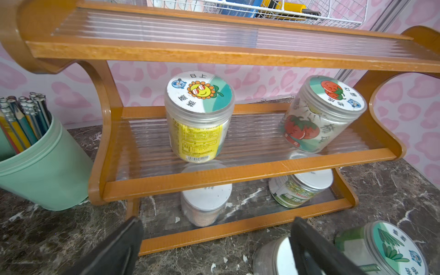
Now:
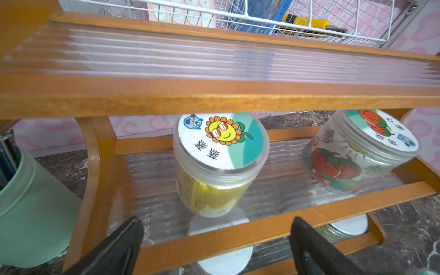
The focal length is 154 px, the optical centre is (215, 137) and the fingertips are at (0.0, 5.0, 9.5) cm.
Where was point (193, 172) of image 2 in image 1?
[177, 116]
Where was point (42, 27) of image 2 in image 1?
[72, 11]
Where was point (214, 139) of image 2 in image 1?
[193, 95]
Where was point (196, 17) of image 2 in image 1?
[186, 3]
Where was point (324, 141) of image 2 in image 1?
[293, 108]
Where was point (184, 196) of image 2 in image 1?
[175, 146]
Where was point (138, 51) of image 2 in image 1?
[138, 27]
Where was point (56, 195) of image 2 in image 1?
[77, 154]
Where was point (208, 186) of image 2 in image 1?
[188, 128]
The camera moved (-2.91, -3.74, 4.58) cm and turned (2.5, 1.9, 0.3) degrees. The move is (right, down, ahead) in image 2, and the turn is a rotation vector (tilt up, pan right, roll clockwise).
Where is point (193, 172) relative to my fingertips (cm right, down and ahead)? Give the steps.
In image 1: (177, 116)
Lens distortion: small, but non-square pixels can throw off triangulation
Depth by eye: about 11.4 cm
Right of the camera = (x - centre x) * depth / focal length = (193 - 215) * 11.4 / 154 = -1.6 cm
Down from the camera = (y - centre y) * depth / focal length = (172 - 137) * 11.4 / 154 = 2.6 cm
Offset = (right, down, depth) - fingertips = (-1.6, 2.6, 11.4) - (0.0, 5.0, 9.5) = (-1.6, -2.4, 1.9) cm
Would the fingertips close on that exact spot? no
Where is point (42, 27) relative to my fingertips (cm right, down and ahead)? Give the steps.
In image 1: (72, 11)
Lens distortion: small
With the camera's turn undone = (72, 11) rotated by (-2.5, -1.9, -0.3) degrees = (67, 19)
Disparity in x = 67 - 42 = 25 px
Pixels from centre = 67 - 215 = -148 px
Depth = (focal length * move right - pixels from centre * move ahead) / disparity = (154 * (-2.91) - (-148) * 4.58) / 25 = (-448.14 - (-677.84)) / 25 = 229.7 / 25 = 9.2 cm
Right of the camera: about -10.3 cm
Down from the camera: about -6.2 cm
Offset = (right, down, depth) - fingertips = (-10.3, -6.2, 9.2) - (0.0, 5.0, 9.5) = (-10.3, -11.2, -0.3) cm
Would the fingertips close on that exact spot? no
